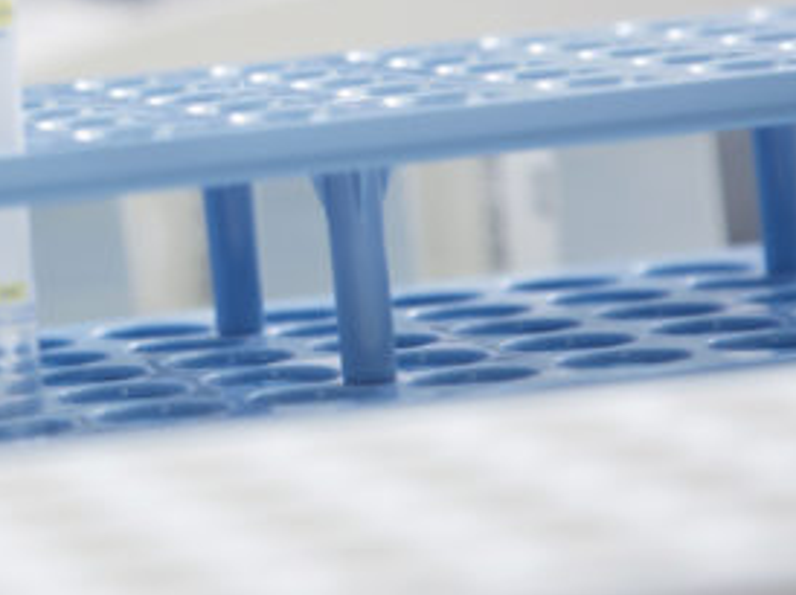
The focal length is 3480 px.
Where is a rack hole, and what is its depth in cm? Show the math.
Location: (623, 358)
Endpoints: (562, 364), (687, 352)
Size in pixels = sqrt((687 - 562)**2 + (364 - 352)**2) = 126 px
Real size ~ 2.0 cm
Distance = focal length * real size / size in pixels = 3480 * 2.0 / 126 = 55.2 cm
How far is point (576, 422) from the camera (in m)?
0.43
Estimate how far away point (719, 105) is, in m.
0.52
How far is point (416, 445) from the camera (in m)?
0.43
